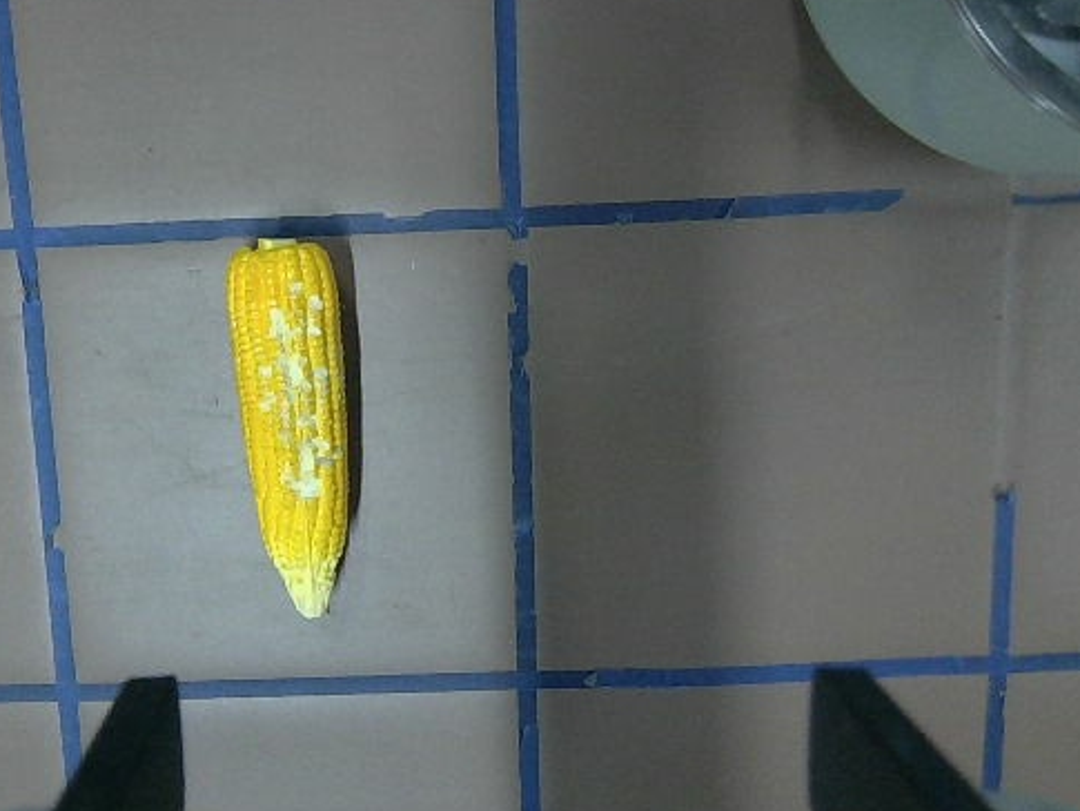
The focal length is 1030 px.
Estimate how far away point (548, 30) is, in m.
0.48
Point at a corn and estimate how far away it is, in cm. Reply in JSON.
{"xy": [283, 313], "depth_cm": 45.5}
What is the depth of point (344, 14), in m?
0.48
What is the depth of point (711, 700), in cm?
52.9
